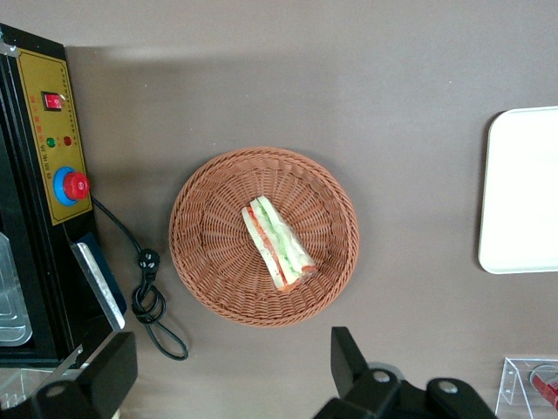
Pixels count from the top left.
the sandwich at pixel <276, 243> major axis length (meters): 0.141
depth reading for the basket at pixel <210, 262> (meters): 0.566
the sandwich at pixel <276, 243> width estimate (meters): 0.059
